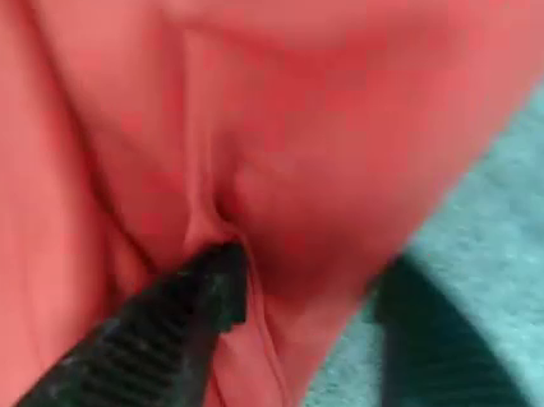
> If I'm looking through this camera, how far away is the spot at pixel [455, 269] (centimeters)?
12.8 centimeters.
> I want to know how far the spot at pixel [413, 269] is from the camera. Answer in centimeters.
11.7 centimeters.
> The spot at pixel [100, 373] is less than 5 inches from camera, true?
Yes.
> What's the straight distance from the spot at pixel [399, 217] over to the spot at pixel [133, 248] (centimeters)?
6.5 centimeters.
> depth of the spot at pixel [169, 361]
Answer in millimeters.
97 millimeters.
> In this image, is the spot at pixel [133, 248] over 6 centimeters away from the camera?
Yes.
